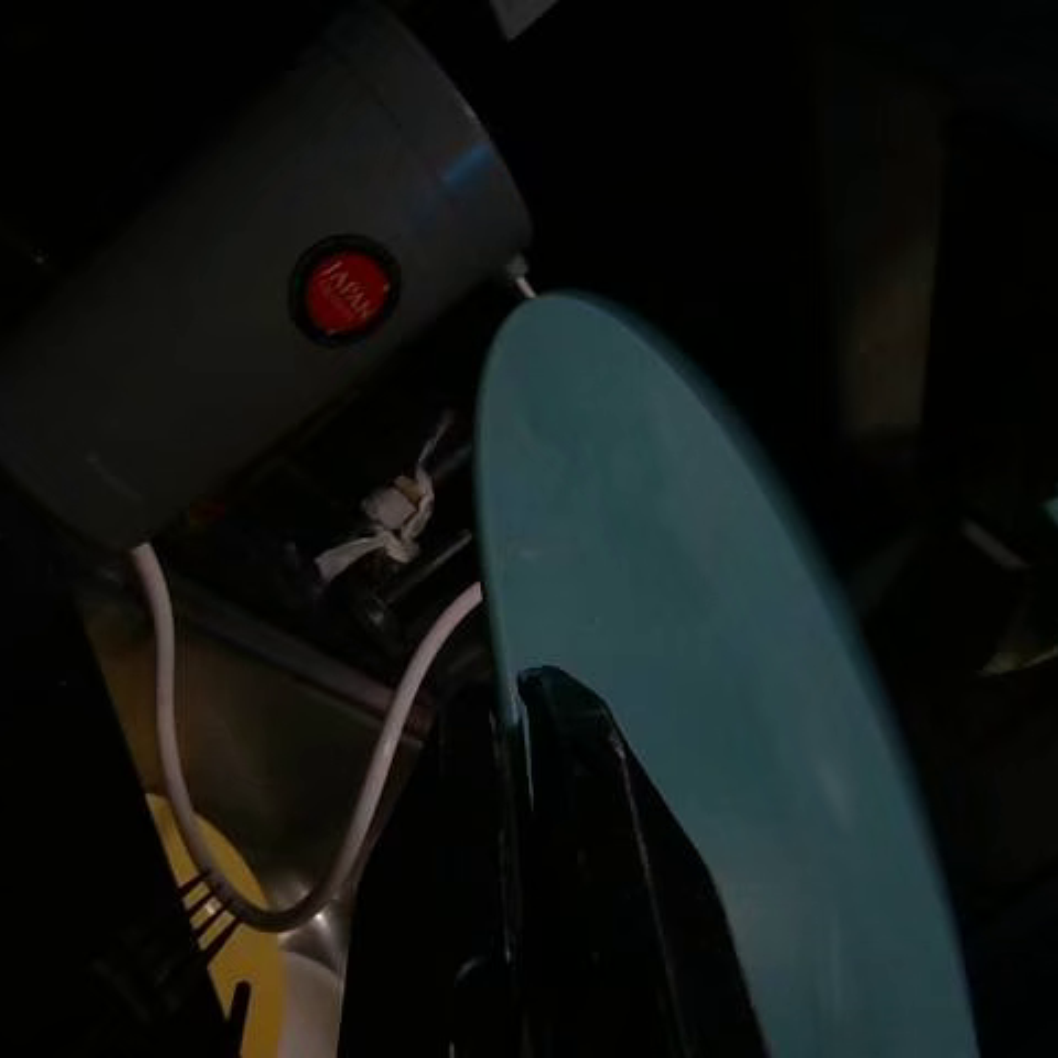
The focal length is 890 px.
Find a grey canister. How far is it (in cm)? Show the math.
Position in the image: (250, 309)
Edge pixels: (46, 506), (465, 102)
Apparent size = √((465 - 46)² + (506 - 102)²) = 582 px
Real size ≈ 23.5 cm
Distance = focal length × real size / apparent size = 890 × 23.5 / 582 = 35.9 cm
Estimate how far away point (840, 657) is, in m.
0.212
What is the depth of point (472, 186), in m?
0.359
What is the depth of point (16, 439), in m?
0.360
